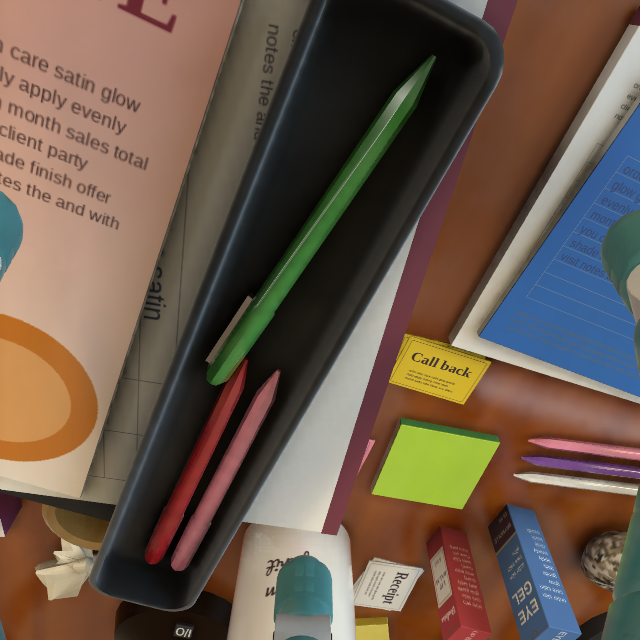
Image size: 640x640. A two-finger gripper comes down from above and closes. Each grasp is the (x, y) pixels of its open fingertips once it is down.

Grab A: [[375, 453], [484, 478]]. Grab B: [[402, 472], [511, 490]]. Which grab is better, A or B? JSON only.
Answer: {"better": "A", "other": "finger_hits_object"}

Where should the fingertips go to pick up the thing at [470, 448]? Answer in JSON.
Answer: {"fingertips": [[374, 453], [486, 473]]}

